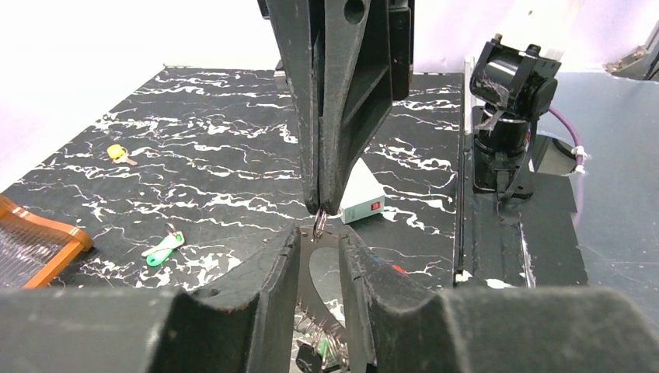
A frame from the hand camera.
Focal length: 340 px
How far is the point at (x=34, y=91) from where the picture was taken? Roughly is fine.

approx. 587 mm

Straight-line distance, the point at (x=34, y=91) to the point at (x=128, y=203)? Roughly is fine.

approx. 314 mm

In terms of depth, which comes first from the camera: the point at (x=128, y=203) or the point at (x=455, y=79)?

the point at (x=128, y=203)

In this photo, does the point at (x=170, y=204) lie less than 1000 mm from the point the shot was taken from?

yes

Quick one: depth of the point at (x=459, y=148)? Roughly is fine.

approx. 494 mm

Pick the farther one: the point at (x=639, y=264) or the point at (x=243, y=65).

the point at (x=243, y=65)

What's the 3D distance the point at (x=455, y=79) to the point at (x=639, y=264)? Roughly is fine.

approx. 426 mm

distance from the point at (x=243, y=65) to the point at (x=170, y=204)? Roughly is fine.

approx. 449 mm

